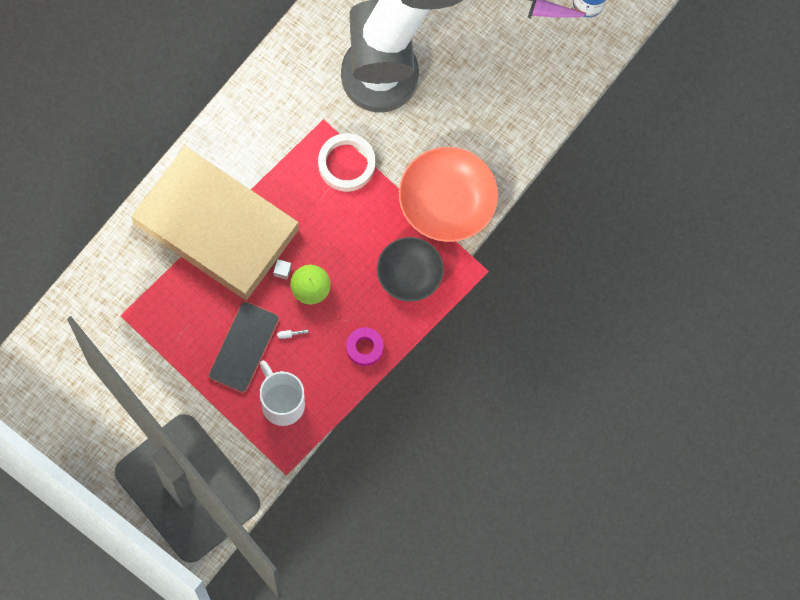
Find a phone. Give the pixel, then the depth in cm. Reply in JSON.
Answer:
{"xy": [243, 347], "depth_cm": 388.4}

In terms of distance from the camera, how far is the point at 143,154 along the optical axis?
4.657m

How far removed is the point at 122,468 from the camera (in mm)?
3822

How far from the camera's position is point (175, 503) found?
3.809 meters

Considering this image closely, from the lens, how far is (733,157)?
4.692 m

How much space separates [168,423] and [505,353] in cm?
95.6

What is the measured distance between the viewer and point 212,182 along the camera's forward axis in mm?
3918

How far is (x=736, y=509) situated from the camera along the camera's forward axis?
4.499 meters

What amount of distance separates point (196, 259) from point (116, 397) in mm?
300

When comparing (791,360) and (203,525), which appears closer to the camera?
(203,525)

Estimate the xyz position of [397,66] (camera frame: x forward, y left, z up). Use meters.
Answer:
(3.822, 0.004, 0.401)

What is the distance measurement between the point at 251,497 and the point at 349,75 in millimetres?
779

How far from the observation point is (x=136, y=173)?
4646 millimetres

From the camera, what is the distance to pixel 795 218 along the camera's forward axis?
4661mm

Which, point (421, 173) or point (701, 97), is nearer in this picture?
point (421, 173)

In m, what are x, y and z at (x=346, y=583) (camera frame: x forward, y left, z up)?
(4.439, 0.107, -0.565)

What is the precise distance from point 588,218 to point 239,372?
106.9 centimetres
